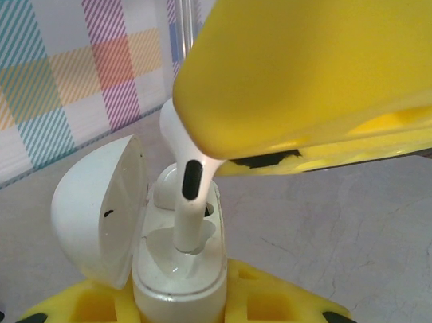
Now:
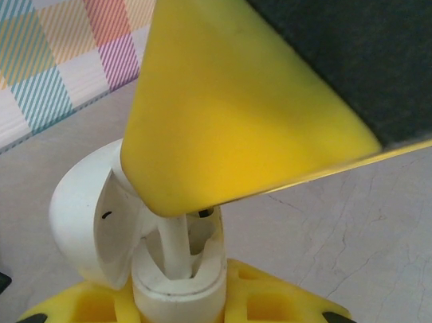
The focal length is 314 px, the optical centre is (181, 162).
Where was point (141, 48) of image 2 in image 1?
[143, 93]
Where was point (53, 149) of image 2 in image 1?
[54, 186]
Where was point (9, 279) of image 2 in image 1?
[2, 315]
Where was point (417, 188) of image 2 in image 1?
[402, 234]
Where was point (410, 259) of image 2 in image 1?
[398, 305]
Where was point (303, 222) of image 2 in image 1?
[294, 265]
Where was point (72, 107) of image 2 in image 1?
[74, 145]
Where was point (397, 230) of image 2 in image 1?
[384, 275]
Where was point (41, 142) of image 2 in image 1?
[42, 178]
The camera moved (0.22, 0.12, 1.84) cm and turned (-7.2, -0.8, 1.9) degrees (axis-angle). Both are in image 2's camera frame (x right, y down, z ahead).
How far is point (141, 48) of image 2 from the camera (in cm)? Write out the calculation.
In image 1: (143, 93)
Lens distortion: small
Corrected for the turn = (143, 93) rotated by (7.2, 0.8, -1.9) degrees = (143, 52)
Parallax in y = 52 - 48 = 4 px, too small to triangulate
Estimated depth ≈ 65.9 cm
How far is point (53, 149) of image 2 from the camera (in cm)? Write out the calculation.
In image 1: (54, 186)
Lens distortion: small
Corrected for the turn = (54, 186) rotated by (7.2, 0.8, -1.9) degrees = (60, 151)
Parallax in x = 60 - 53 = 7 px, too small to triangulate
Estimated depth ≈ 47.0 cm
